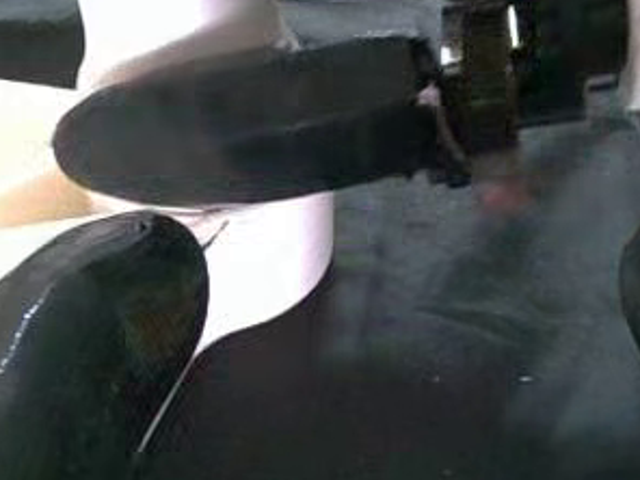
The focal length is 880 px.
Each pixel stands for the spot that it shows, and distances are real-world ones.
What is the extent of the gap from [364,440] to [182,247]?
130 millimetres

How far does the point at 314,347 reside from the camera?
23.5 centimetres

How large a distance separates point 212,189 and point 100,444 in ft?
0.272

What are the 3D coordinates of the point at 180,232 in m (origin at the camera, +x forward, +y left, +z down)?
(0.097, 0.015, -0.001)

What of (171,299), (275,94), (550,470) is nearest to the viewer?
(171,299)

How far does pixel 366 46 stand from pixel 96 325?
0.081 metres

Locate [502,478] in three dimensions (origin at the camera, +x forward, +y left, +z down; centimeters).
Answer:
(20.4, -4.2, 5.5)

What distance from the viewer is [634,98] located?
5.91 inches

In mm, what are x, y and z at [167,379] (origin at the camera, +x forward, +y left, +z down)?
(93, 16, 15)

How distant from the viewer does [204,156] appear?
5.81 inches

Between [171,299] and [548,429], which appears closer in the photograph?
[171,299]

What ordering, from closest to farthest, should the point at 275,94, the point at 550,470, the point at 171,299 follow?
the point at 171,299, the point at 275,94, the point at 550,470

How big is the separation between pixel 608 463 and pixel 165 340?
14.4 cm

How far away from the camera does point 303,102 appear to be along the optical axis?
0.141 meters

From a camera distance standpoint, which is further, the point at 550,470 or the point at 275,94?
the point at 550,470

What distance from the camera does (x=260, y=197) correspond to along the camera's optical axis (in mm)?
154

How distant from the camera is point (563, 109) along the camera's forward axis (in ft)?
0.501

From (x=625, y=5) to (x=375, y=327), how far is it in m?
0.121

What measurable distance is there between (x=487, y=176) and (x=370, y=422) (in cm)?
8.8

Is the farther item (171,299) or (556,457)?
(556,457)

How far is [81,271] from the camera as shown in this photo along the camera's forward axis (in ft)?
0.257

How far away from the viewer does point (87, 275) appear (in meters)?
0.078

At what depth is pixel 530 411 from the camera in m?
0.215
